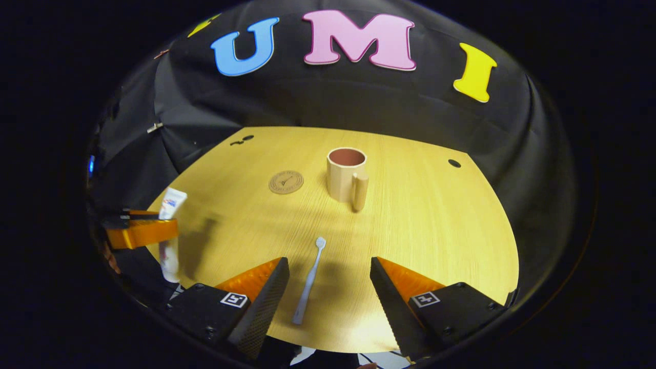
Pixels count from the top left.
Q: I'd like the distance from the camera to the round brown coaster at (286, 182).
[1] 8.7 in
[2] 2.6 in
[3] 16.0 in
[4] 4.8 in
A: 3
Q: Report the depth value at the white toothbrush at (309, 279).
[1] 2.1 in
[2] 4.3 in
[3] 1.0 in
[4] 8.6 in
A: 4
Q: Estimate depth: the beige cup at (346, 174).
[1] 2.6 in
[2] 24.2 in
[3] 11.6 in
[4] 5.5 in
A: 3
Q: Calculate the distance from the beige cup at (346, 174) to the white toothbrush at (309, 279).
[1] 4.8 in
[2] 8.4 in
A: 2
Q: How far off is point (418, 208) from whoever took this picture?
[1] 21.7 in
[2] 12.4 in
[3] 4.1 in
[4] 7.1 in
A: 2
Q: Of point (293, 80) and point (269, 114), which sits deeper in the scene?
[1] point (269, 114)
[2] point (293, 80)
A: 1
